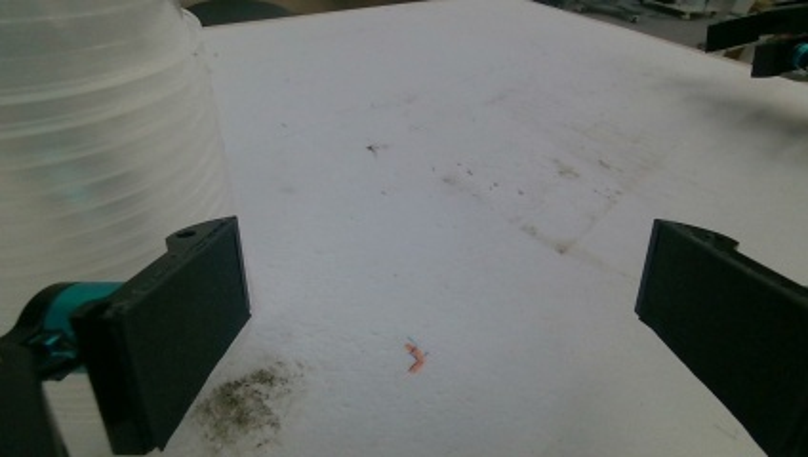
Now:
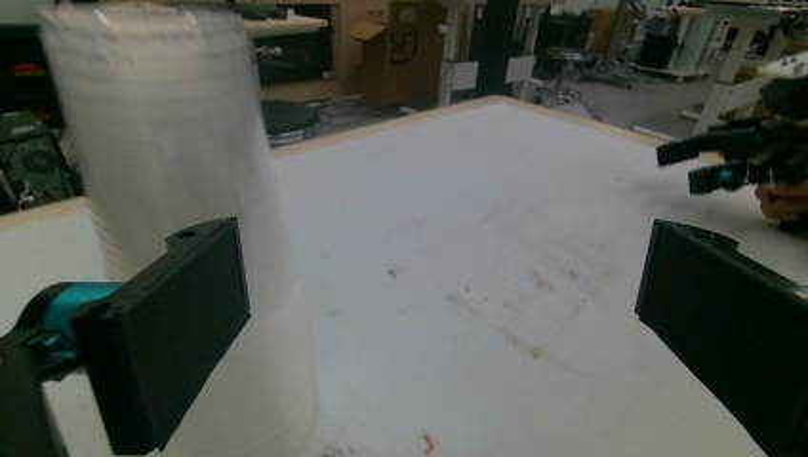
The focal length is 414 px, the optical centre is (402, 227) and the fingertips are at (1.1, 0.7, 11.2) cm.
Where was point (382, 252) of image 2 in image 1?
[359, 126]
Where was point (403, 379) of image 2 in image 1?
[381, 274]
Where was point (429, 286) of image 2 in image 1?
[421, 166]
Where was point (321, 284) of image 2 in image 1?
[276, 157]
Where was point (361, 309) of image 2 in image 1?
[328, 187]
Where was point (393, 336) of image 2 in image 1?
[370, 220]
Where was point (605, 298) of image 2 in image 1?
[644, 191]
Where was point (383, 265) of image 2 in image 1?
[361, 141]
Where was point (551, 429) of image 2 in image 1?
[587, 340]
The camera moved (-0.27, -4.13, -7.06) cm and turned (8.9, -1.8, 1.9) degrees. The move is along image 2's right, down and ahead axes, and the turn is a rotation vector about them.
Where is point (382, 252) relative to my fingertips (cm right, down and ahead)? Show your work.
Match in image 1: (359, 126)
Lens distortion: small
With the camera's turn undone = (359, 126) rotated by (-8.9, 1.8, -1.9) degrees = (371, 194)
Disparity in y = 194 - 252 = -58 px
Pixels from centre = 194 - 227 = -33 px
Depth = (focal length * move down - pixels from centre * move ahead) / disparity = (414 * (-4.13) - (-33) * (-7.06)) / (-58) = (-1709.82 - 232.98) / (-58) = -1942.8 / (-58) = 33.5 cm
Right of the camera = (x - centre x) * depth / focal length = (382 - 402) * 33.5 / 414 = -1.6 cm
Down from the camera = (y - centre y) * depth / focal length = (252 - 227) * 33.5 / 414 = 2.0 cm
From the fingertips = (right, down, depth) - fingertips = (-1.6, 2.0, 33.5) - (1.1, 0.7, 11.2) = (-2.7, 1.3, 22.3) cm
Between the fingers? no
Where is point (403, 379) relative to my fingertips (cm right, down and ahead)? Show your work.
Match in image 1: (381, 274)
Lens distortion: small
With the camera's turn undone = (381, 274) rotated by (-8.9, 1.8, -1.9) degrees = (396, 341)
Disparity in y = 341 - 379 = -38 px
Pixels from centre = 341 - 227 = 114 px
Depth = (focal length * move down - pixels from centre * move ahead) / disparity = (414 * (-4.13) - 114 * (-7.06)) / (-38) = (-1709.82 - (-804.84)) / (-38) = -904.98 / (-38) = 23.8 cm
Right of the camera = (x - centre x) * depth / focal length = (403 - 402) * 23.8 / 414 = 0.1 cm
Down from the camera = (y - centre y) * depth / focal length = (379 - 227) * 23.8 / 414 = 8.7 cm
From the fingertips = (right, down, depth) - fingertips = (0.1, 8.7, 23.8) - (1.1, 0.7, 11.2) = (-1.0, 8.0, 12.6) cm
Between the fingers? no
